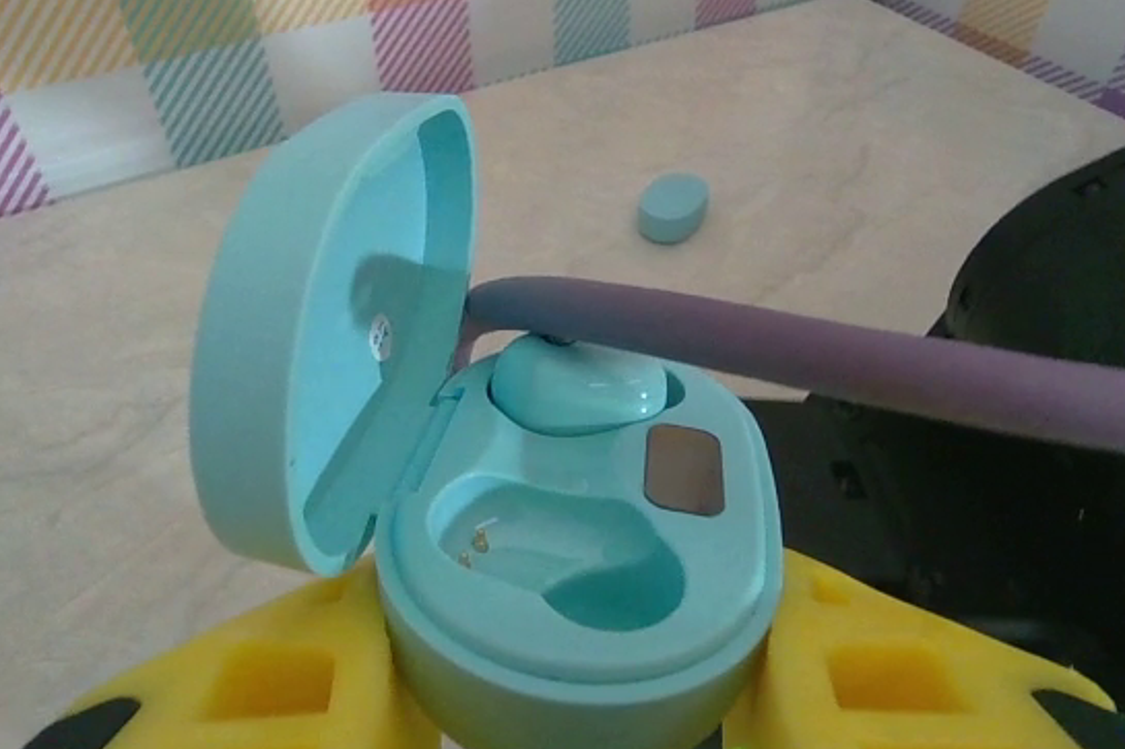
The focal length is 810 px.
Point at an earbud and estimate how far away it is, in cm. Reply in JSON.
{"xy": [552, 388], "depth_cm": 9.3}
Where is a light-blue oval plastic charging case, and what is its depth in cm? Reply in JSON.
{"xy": [525, 518], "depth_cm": 8.1}
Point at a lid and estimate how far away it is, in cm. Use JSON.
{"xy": [312, 246], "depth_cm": 5.9}
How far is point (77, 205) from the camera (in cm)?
58.0
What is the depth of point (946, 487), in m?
0.148
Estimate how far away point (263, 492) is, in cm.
6.3
